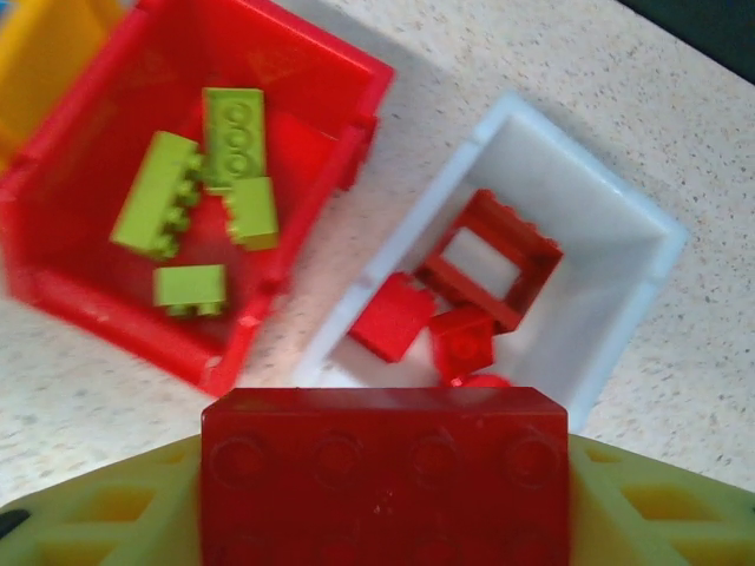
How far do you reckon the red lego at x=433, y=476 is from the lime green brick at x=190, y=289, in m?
0.19 metres
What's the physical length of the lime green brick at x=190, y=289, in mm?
34 millimetres
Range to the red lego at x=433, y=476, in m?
0.07 metres
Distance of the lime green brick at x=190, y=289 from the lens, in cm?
23 centimetres
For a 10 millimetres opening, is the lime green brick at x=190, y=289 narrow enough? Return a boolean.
false
